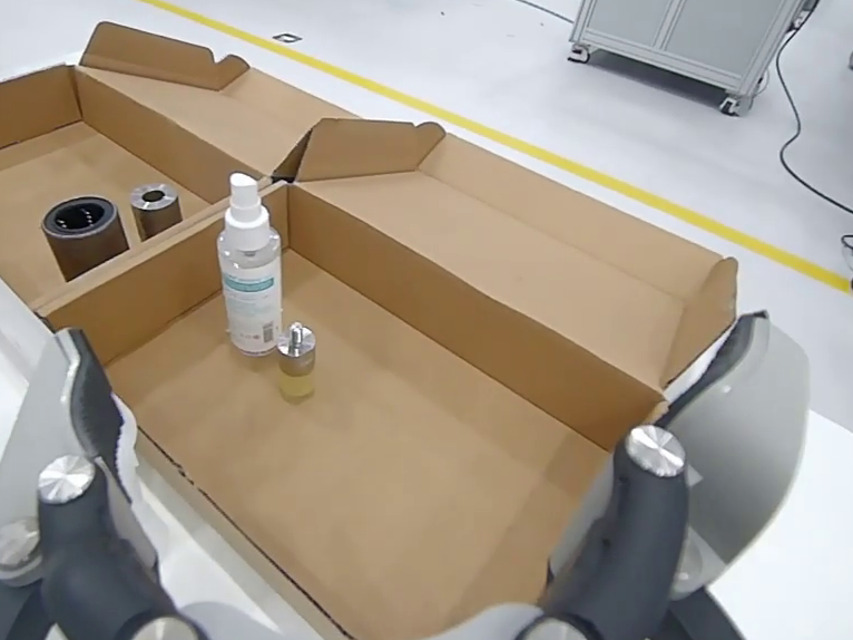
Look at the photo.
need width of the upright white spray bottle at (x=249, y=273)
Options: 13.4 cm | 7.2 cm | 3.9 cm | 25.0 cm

3.9 cm

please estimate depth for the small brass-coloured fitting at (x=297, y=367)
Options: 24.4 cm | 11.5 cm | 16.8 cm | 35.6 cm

35.6 cm

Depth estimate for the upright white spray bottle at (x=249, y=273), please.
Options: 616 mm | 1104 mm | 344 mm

344 mm

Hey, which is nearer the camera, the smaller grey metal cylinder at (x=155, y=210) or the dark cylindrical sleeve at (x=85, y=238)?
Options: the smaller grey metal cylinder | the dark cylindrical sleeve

the dark cylindrical sleeve

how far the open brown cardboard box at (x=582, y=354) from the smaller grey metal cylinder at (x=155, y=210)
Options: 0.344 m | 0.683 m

0.344 m

